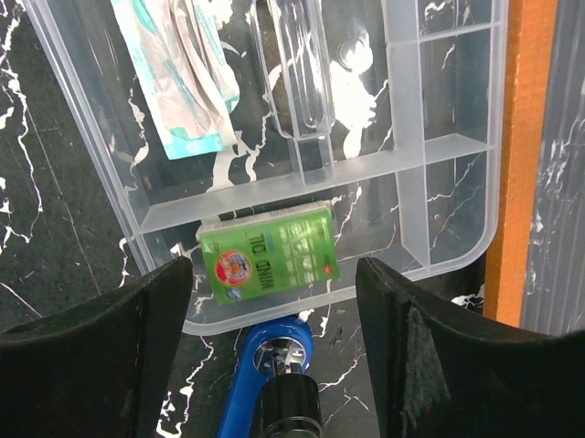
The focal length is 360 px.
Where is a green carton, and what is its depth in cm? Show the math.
Position in the image: (275, 251)
Edges: (205, 266), (332, 240)
Span in the image = √((332 − 205)² + (266 − 240)²) = 130 px
True span ≈ 5.4 cm
Distance from the camera = focal length × true span ÷ span in the image = 360 × 5.4 ÷ 130 = 15.0 cm
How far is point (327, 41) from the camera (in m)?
0.144
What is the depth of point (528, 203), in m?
0.167
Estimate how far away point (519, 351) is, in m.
0.047
